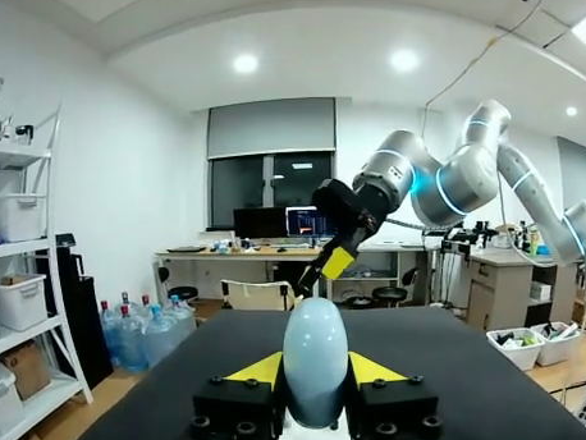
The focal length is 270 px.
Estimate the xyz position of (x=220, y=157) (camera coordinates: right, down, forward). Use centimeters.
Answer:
(-90.4, -78.7, 323.6)

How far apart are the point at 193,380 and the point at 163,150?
2.887 m

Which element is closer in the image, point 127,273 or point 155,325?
point 155,325

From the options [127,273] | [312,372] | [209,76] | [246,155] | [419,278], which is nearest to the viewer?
[312,372]

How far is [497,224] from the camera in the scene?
8.224 ft

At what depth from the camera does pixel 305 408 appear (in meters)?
0.084

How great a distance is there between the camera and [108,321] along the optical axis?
1458 mm

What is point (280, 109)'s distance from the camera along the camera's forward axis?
123.06 inches

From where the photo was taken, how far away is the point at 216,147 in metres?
3.236

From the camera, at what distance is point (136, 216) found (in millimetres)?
2292

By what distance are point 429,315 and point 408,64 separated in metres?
2.342

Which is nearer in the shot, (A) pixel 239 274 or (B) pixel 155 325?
(B) pixel 155 325

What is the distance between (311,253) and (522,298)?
1.766 meters

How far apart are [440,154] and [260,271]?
254.3 cm

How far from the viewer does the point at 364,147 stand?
2.964m

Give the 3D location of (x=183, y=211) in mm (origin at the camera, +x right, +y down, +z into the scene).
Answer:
(-1367, -131, 3182)

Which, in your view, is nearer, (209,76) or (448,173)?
(448,173)

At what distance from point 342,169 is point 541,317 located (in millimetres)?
2575

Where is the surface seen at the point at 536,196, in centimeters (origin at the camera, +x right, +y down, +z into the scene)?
(61.4, -8.7, 47.6)

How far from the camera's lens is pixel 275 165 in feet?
10.543

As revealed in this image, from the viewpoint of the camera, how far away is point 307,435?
24.2 cm

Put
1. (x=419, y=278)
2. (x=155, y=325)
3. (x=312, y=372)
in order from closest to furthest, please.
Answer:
1. (x=312, y=372)
2. (x=155, y=325)
3. (x=419, y=278)

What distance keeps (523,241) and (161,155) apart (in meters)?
4.005
